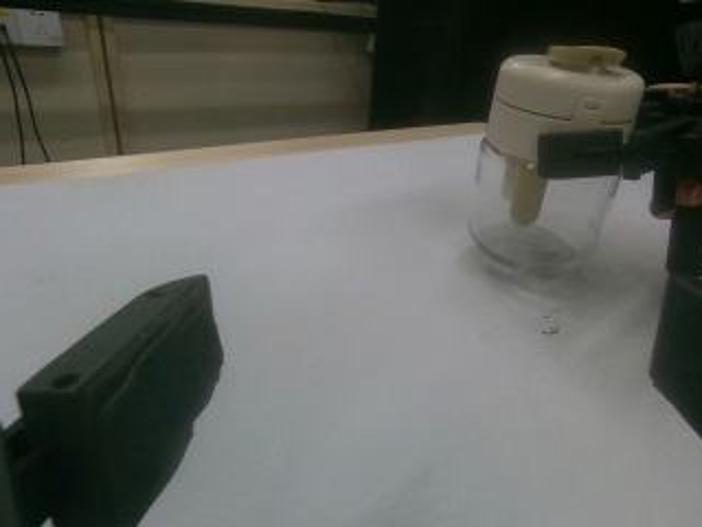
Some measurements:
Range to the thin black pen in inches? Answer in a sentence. No thin black pen in view, so I can't say.
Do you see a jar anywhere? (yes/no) Yes.
